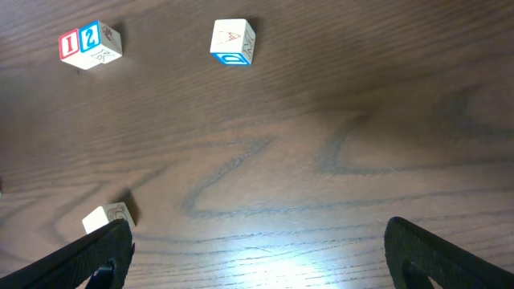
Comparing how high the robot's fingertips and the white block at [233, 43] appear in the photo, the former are lower.
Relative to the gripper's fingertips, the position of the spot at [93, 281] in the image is lower.
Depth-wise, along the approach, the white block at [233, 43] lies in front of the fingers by 16.7 cm.
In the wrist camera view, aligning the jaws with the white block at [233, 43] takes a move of 1.9 cm left and 5.6 cm up.
